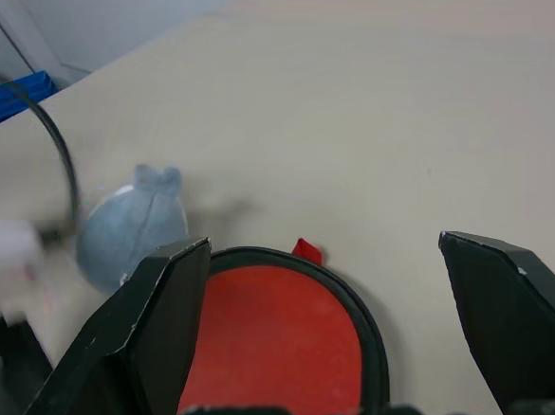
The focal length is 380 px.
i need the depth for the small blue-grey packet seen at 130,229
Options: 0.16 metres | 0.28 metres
0.28 metres
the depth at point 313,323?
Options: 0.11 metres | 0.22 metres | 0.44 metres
0.22 metres
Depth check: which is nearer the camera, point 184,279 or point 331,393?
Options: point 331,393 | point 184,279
point 184,279
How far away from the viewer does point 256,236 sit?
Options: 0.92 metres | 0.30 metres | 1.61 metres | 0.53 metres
0.30 metres
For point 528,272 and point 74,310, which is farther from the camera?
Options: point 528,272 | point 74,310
point 74,310
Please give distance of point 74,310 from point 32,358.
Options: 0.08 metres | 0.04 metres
0.04 metres
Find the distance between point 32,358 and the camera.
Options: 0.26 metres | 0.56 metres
0.26 metres
